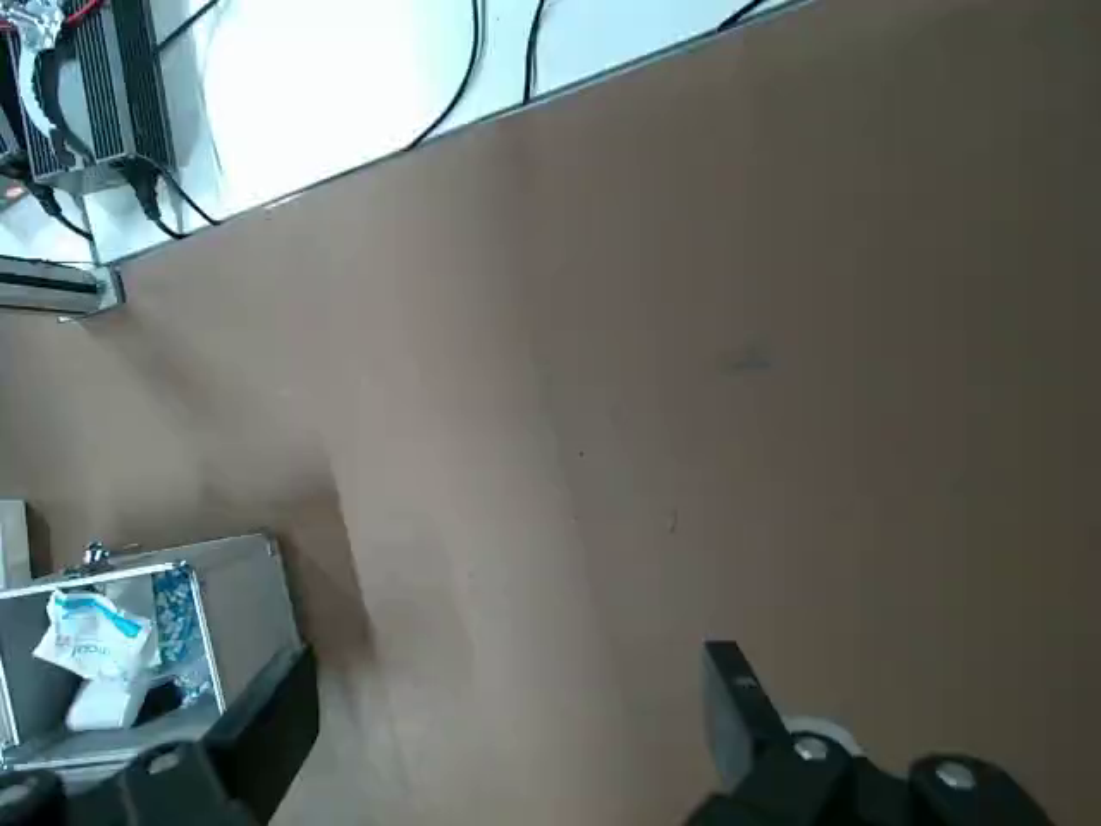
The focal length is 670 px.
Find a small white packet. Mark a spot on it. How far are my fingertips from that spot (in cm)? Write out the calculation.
Where the fingertips would meet: at (516, 649), depth ≈ 15.6 cm
Small white packet: at (93, 637), depth ≈ 59.4 cm
Forward = object depth - fingertip depth = 59.4 - 15.6 = 43.8 cm
Right of the fingertips ≈ -40.4 cm
Down from the fingertips ≈ 14.5 cm
Total distance = sqrt(forward^2 + right^2 + down^2) = sqrt(43.8^2 + (-40.4)^2 + 14.5^2) = 61.3 cm
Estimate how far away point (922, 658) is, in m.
0.531
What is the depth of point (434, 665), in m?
0.628
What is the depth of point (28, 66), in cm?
61.1
